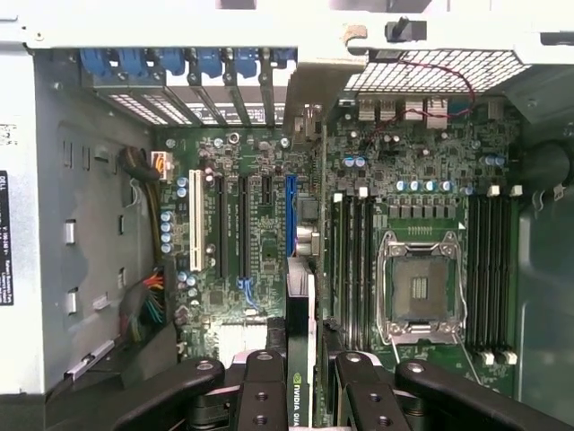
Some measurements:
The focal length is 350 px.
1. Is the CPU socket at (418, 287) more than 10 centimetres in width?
No
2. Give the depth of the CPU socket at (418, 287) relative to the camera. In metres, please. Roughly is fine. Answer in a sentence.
The distance from the camera to the CPU socket at (418, 287) is 0.32 metres.
